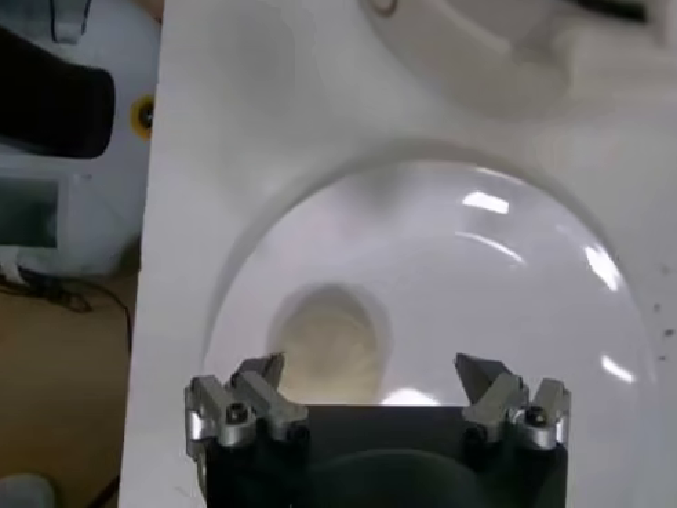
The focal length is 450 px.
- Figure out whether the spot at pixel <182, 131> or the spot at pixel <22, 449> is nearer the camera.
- The spot at pixel <182, 131> is closer to the camera.
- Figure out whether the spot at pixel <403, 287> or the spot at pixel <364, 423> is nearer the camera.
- The spot at pixel <364, 423> is closer to the camera.
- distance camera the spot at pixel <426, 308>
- Its depth is about 33.6 centimeters.
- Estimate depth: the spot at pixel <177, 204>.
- Maybe 33.8 centimeters.
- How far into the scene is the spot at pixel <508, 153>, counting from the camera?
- 35.2 centimeters.
